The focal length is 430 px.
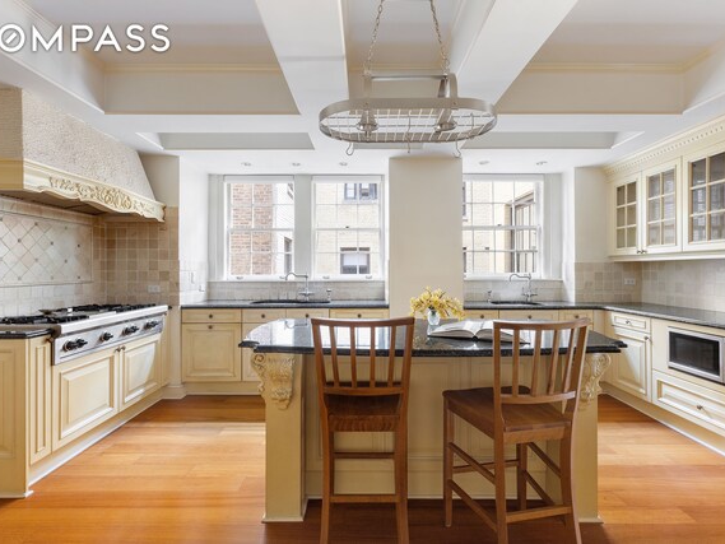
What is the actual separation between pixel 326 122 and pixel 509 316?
308 cm

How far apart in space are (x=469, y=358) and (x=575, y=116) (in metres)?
2.04

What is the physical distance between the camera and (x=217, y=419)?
11.8ft

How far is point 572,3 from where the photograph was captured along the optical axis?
1906 millimetres

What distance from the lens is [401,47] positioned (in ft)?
9.09

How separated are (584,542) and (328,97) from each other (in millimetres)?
2815

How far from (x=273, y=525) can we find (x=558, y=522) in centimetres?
142

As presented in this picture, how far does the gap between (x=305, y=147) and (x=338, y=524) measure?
10.2ft

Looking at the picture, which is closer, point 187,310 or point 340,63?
point 340,63

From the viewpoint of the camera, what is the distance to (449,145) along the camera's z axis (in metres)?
3.86

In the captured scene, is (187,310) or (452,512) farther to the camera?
(187,310)

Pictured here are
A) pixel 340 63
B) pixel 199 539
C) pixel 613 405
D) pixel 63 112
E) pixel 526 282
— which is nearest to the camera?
pixel 199 539

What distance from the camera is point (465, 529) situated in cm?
212

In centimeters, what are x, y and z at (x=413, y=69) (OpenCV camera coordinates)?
(34, -138, 297)

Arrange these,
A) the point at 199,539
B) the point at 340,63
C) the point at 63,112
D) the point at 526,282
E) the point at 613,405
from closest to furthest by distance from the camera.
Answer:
the point at 199,539 < the point at 340,63 < the point at 63,112 < the point at 613,405 < the point at 526,282

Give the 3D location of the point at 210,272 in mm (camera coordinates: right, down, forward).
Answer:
(-1793, 1, 5063)

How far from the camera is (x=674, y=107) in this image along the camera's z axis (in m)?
3.14

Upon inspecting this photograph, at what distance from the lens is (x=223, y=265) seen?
5091 millimetres

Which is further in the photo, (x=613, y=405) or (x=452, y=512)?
(x=613, y=405)

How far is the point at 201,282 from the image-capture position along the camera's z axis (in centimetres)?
485

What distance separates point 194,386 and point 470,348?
3.31 meters

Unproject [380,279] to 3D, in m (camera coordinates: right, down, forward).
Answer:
(0.21, 0.09, 5.11)

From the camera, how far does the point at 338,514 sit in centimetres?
223
